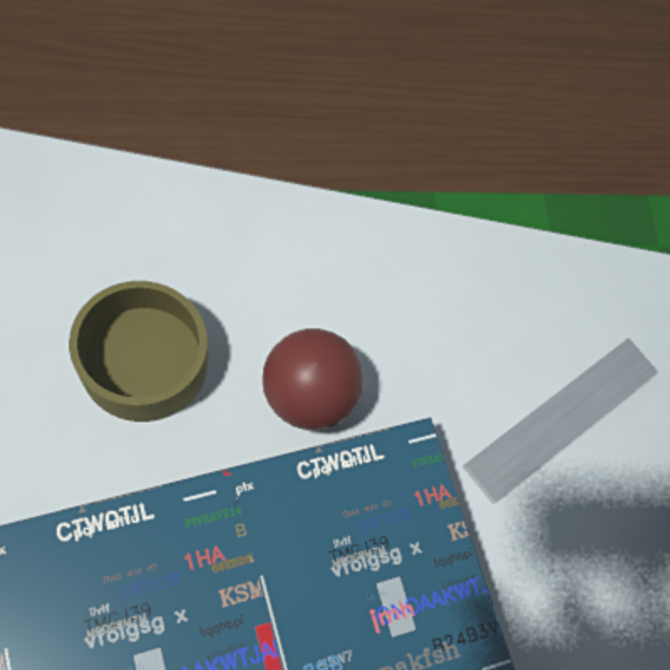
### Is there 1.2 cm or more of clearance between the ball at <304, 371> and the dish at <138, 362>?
Yes

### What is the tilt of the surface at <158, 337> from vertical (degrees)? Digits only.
90

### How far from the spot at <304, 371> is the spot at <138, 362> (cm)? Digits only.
7.9

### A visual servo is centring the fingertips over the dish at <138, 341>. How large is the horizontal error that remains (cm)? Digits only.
14.8

